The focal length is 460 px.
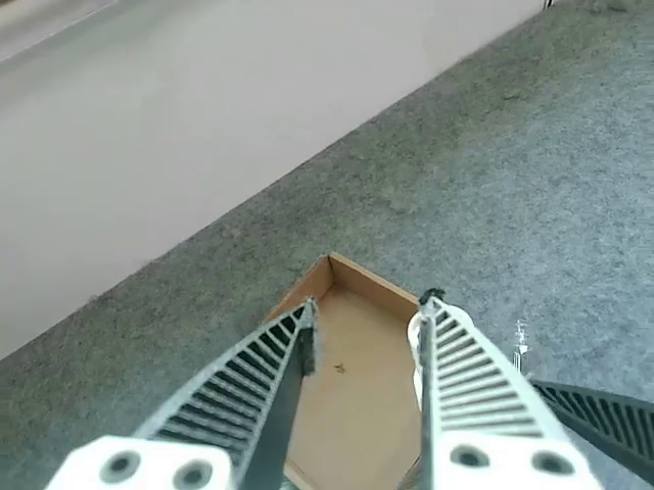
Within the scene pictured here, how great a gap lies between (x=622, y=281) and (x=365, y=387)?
22.0 centimetres

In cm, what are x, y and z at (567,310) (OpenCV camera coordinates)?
(18.9, 5.2, 36.3)

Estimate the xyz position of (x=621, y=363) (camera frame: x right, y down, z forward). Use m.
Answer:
(0.212, 0.086, 0.332)

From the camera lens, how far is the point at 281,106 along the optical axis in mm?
478

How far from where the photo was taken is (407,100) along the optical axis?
561mm

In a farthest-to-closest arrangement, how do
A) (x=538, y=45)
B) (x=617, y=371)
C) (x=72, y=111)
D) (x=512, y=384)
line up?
(x=538, y=45) > (x=72, y=111) > (x=617, y=371) > (x=512, y=384)

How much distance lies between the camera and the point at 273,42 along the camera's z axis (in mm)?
431

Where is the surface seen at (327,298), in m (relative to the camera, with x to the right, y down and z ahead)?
(0.001, 0.050, 0.419)

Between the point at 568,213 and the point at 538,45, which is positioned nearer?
the point at 568,213

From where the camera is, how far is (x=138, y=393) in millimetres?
410

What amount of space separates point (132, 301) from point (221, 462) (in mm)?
440

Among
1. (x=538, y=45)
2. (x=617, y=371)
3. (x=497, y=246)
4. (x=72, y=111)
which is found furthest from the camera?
(x=538, y=45)

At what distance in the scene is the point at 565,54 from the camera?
1.775 ft

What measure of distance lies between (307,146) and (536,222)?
256mm

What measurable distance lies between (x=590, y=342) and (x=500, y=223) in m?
0.128

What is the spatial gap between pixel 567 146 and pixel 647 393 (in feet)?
0.807

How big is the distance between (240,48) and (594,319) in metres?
0.371

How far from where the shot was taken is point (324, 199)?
0.496 m

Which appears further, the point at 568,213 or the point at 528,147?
the point at 528,147

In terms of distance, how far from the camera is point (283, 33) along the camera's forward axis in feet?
1.413

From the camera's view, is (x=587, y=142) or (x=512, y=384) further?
(x=587, y=142)

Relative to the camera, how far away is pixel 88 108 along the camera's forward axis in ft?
1.237

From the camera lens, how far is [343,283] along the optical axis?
0.414 metres
